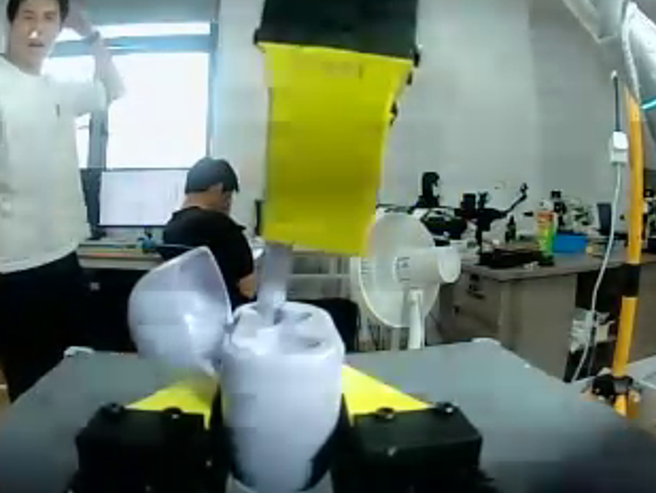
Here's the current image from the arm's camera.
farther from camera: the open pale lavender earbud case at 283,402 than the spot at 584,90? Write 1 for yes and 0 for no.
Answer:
0
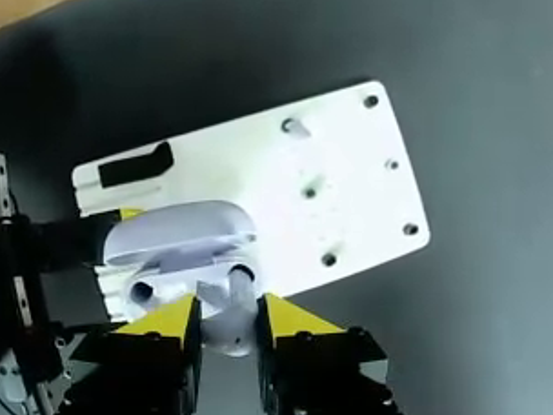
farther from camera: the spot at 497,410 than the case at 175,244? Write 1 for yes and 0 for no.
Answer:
1
